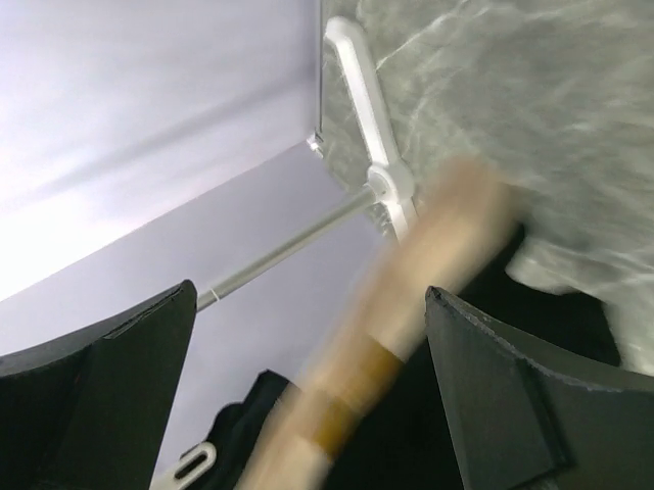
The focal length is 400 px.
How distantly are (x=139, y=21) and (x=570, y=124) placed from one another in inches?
15.98

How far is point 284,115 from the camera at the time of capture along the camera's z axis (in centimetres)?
62.4

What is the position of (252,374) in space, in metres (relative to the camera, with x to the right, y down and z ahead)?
(-0.098, 0.171, 0.540)

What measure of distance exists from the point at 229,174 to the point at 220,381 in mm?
321

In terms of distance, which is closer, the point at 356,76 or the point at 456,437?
the point at 456,437

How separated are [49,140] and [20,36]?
112mm

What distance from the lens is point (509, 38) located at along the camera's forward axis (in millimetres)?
275

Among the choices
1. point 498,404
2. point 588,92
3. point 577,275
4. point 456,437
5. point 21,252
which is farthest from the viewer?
point 21,252

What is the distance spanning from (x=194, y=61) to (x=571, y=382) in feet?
1.665

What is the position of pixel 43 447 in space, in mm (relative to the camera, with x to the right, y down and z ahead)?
(-51, 36, 71)

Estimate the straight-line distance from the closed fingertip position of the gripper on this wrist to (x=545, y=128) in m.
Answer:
0.240

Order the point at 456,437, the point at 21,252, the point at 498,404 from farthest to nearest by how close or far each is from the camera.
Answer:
the point at 21,252
the point at 456,437
the point at 498,404

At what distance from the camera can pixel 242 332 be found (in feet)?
1.853

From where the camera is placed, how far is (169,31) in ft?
1.390

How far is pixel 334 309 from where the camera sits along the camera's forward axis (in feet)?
1.900

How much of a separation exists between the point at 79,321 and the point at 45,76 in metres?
0.327

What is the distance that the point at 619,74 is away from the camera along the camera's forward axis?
0.230m

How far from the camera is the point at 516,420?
0.258 feet

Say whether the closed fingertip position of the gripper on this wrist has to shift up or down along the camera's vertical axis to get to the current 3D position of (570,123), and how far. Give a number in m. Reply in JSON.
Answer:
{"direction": "up", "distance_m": 0.102}

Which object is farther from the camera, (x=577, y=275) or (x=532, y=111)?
(x=577, y=275)

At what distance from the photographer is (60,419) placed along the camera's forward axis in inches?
2.96

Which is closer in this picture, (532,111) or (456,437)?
(456,437)

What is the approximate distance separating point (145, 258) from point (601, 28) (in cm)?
58.7

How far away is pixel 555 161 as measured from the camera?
295mm

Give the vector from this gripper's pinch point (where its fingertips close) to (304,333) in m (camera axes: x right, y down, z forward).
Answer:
(-0.025, 0.103, 0.416)

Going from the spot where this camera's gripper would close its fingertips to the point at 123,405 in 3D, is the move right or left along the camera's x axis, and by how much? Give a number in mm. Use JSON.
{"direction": "left", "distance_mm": 44}

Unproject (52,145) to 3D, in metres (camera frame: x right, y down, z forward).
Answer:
(-0.308, -0.115, 0.446)
